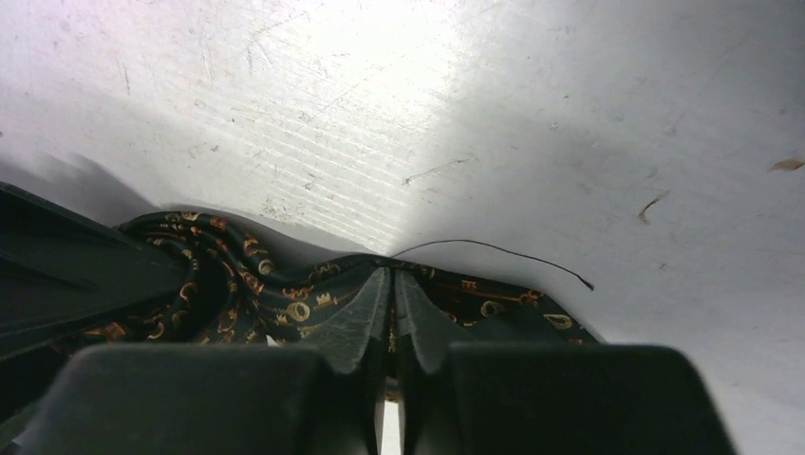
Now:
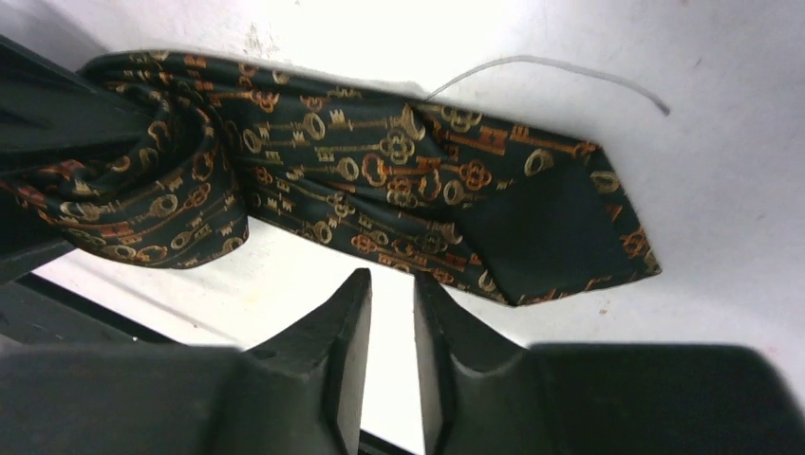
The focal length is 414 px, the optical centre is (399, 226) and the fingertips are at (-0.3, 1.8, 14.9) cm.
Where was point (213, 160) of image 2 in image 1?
[236, 312]
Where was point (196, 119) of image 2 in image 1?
[222, 272]
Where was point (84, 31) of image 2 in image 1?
[124, 186]
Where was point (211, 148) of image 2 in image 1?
[234, 302]
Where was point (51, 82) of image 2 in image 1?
[97, 240]
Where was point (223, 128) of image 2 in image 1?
[244, 280]
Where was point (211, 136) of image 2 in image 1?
[235, 291]
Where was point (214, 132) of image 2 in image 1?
[237, 287]
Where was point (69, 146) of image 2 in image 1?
[112, 308]
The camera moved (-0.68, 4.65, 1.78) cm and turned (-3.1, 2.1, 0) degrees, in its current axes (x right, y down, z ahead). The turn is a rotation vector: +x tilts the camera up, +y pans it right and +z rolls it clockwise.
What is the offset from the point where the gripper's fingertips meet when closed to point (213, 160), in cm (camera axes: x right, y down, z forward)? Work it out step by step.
Same point in image 1: (236, 312)
Lens distortion: small
Corrected for the turn = (236, 312) rotated by (3.1, -2.1, 0) degrees = (220, 290)
Disparity in y = 290 - 160 = 130 px
Pixels from centre = 290 - 226 = 64 px
Depth = (focal length · move down - pixels from centre · move ahead) / disparity = (414 · 4.65 - 64 · 1.78) / 130 = (1925.1 - 113.92) / 130 = 1811.18 / 130 = 13.9 cm
Right of the camera = (x - centre x) · depth / focal length = (213 - 399) · 13.9 / 414 = -6.2 cm
Down from the camera = (y - centre y) · depth / focal length = (160 - 226) · 13.9 / 414 = -2.2 cm
Offset = (right, down, depth) - fingertips = (-6.2, -2.2, 13.9) - (-0.3, 1.8, 14.9) = (-5.9, -4.0, -1.0) cm
If I closed now, would that point be between the fingertips? no
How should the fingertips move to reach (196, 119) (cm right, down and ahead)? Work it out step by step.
Same point in image 1: (222, 272)
Lens distortion: small
Corrected for the turn = (222, 272) rotated by (3.1, -2.1, 0) degrees = (205, 250)
Disparity in y = 250 - 119 = 131 px
Pixels from centre = 250 - 226 = 24 px
Depth = (focal length · move down - pixels from centre · move ahead) / disparity = (414 · 4.65 - 24 · 1.78) / 131 = (1925.1 - 42.72) / 131 = 1882.38 / 131 = 14.4 cm
Right of the camera = (x - centre x) · depth / focal length = (196 - 399) · 14.4 / 414 = -7.1 cm
Down from the camera = (y - centre y) · depth / focal length = (119 - 226) · 14.4 / 414 = -3.7 cm
Offset = (right, down, depth) - fingertips = (-7.1, -3.7, 14.4) - (-0.3, 1.8, 14.9) = (-6.8, -5.5, -0.5) cm
If I closed now, would that point be between the fingertips? no
